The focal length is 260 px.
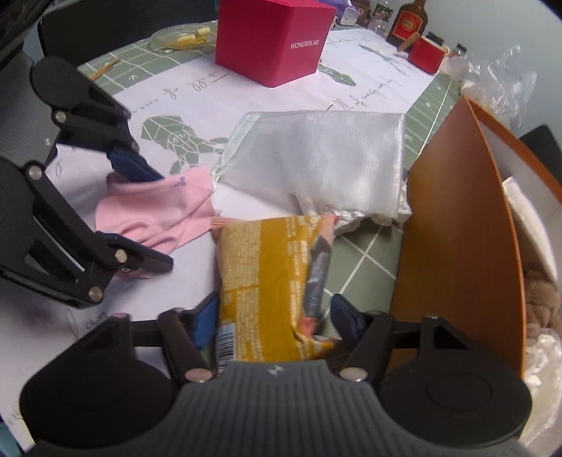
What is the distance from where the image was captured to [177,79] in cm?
28.3

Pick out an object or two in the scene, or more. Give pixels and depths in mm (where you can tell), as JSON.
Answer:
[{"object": "white mesh cloth", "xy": [316, 158]}, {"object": "orange box", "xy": [453, 229], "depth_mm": 138}, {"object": "glass dish", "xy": [182, 38]}, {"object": "pink cloth", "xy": [158, 214], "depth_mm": 168}, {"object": "yellow snack packet", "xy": [263, 281], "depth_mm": 122}, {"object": "large red box", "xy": [277, 38], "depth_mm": 240}]

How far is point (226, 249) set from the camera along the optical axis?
142mm

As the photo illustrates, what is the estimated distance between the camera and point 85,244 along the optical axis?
96mm

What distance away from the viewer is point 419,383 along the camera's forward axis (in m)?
0.047

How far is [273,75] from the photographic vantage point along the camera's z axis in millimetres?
285

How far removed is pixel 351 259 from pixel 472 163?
117 millimetres

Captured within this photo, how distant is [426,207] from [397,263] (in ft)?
0.172

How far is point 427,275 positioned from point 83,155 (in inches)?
12.21

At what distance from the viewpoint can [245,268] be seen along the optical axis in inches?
5.09

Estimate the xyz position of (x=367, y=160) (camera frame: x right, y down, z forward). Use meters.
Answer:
(0.069, -0.058, 0.187)

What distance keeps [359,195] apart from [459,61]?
1.965ft

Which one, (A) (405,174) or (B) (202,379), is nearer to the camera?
(B) (202,379)

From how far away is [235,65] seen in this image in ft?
0.990

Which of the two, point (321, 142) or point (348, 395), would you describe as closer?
point (348, 395)

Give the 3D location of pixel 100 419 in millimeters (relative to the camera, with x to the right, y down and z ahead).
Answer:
(-36, 37, 34)

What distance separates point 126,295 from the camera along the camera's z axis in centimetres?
15.2

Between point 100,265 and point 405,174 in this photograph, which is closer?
point 100,265
